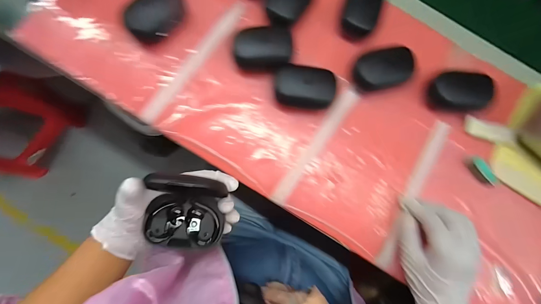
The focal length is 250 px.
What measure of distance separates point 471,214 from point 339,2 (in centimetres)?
34.9

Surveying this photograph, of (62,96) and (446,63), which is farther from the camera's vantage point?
(62,96)

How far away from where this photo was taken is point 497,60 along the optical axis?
1.247ft

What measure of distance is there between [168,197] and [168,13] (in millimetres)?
243

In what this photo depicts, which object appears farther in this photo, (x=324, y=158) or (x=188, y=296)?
(x=324, y=158)

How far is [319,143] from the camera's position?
33.4cm

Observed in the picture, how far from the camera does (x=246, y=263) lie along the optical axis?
0.37 m

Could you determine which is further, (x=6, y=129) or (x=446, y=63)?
(x=6, y=129)

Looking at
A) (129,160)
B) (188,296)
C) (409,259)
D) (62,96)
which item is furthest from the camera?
(129,160)

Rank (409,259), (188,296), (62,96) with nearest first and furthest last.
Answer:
(188,296)
(409,259)
(62,96)

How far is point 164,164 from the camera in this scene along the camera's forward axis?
1119 millimetres

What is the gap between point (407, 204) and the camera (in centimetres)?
32.5

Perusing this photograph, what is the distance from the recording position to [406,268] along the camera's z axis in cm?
29.6

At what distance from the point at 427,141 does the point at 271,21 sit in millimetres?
277

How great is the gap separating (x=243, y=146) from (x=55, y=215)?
3.770 feet

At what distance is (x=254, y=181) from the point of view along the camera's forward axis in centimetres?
33.0

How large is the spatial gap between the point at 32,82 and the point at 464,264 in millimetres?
1248

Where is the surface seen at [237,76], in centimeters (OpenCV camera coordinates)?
(-4.6, -10.4, 33.9)

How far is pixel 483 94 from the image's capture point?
330 mm

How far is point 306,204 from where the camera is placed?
330mm

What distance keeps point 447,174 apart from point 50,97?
4.044 feet

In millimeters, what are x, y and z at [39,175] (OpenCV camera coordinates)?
(-920, 93, 979)

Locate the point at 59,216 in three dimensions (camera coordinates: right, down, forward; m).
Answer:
(-0.894, 0.272, 1.038)
